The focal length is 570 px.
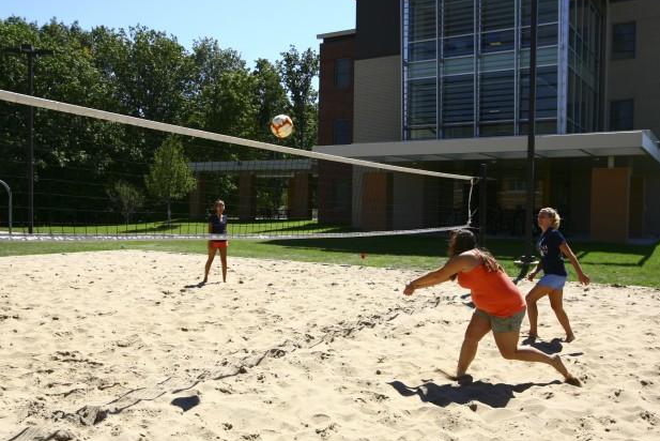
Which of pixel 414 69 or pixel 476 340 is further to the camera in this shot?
pixel 414 69

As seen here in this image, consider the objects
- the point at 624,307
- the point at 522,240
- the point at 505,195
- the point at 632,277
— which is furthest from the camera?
the point at 505,195

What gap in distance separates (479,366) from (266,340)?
2061 millimetres

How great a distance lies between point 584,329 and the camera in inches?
255

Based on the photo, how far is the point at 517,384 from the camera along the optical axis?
460cm

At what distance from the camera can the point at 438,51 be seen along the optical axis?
22321 mm

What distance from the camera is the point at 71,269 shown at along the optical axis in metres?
10.3

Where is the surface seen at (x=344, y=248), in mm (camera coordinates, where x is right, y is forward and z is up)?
(405, 16408, -819)

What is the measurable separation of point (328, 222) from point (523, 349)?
70.1ft

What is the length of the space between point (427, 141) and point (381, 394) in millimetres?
14923

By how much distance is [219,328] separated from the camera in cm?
622

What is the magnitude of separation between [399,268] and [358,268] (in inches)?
33.9

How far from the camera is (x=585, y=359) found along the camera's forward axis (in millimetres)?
5307

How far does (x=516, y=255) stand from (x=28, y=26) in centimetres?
4095

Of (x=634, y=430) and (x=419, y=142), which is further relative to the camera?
(x=419, y=142)

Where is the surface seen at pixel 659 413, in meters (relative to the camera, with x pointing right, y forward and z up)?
(2.24, 4.01, -1.32)

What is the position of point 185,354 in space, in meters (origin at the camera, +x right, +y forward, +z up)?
(-1.34, 5.19, -1.24)

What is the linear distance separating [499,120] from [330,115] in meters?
10.9

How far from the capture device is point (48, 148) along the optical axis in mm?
32675

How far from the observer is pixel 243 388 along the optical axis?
14.1 ft

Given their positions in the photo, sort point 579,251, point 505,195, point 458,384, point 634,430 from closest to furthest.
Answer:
1. point 634,430
2. point 458,384
3. point 579,251
4. point 505,195

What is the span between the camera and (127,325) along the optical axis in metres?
6.12

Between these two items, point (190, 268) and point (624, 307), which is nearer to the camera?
point (624, 307)
